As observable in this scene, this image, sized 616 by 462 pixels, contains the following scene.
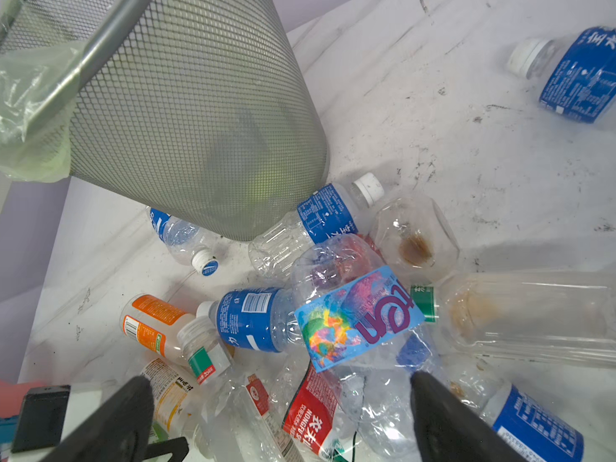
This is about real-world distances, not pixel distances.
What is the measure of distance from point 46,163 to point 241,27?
151mm

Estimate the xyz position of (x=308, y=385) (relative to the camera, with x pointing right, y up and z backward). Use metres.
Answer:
(-0.002, -0.133, -0.266)

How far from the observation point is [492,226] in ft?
0.987

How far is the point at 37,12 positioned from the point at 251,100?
252 millimetres

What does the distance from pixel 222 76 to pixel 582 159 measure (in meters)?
0.329

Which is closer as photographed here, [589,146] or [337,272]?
[337,272]

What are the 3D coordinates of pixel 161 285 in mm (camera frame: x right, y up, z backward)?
(-242, -84, -441)

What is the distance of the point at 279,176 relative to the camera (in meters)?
0.297

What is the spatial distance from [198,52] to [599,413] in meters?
0.369

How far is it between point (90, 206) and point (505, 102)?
756 mm

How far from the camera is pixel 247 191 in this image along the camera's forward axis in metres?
0.280

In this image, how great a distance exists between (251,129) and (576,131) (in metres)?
0.309

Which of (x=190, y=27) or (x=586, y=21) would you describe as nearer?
(x=190, y=27)

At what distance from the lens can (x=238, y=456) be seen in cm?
25.3

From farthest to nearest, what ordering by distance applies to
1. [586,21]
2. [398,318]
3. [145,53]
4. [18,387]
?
[18,387] > [586,21] > [398,318] > [145,53]

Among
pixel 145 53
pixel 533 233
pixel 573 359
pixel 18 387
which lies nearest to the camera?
pixel 145 53

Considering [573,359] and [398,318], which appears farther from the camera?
[573,359]

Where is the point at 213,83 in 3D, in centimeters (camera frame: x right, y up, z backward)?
(-6.3, 9.1, -17.9)

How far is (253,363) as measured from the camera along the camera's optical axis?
349 millimetres

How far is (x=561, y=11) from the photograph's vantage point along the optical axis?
1.110 feet

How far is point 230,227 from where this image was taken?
0.335 metres

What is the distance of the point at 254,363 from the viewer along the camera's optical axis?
34.9 centimetres

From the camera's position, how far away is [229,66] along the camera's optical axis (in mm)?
183
